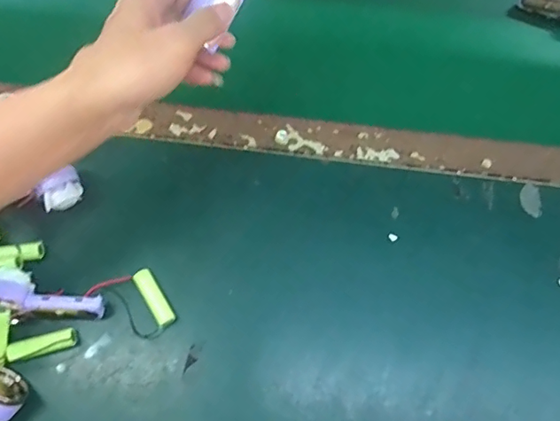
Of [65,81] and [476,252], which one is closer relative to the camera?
[65,81]

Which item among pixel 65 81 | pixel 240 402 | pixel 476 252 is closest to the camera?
pixel 65 81

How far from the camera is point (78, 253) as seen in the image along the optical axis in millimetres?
459

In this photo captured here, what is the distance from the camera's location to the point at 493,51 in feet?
1.946

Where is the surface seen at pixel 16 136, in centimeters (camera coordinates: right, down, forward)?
(-16.3, -4.6, 31.9)

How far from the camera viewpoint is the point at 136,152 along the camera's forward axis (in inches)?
19.46

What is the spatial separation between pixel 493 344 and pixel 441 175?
163 mm

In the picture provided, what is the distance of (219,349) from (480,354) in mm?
222

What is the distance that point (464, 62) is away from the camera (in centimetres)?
60.9

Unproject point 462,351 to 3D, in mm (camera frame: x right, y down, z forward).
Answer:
(157, 121, 427)

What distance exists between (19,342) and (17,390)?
1.46 inches

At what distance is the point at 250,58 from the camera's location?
637mm

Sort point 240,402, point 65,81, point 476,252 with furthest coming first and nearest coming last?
1. point 476,252
2. point 240,402
3. point 65,81

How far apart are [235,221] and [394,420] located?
8.60 inches

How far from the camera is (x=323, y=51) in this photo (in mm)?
637

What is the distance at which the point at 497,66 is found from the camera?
597mm

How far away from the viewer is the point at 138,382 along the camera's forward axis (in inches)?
16.17

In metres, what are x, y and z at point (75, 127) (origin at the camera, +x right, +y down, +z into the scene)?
(-0.134, -0.055, 0.338)

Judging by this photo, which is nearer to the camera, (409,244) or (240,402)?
(240,402)

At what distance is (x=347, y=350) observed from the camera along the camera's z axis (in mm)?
420

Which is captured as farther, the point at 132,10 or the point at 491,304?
the point at 491,304

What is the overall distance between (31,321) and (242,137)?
0.243m

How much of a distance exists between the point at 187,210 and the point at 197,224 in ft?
0.057
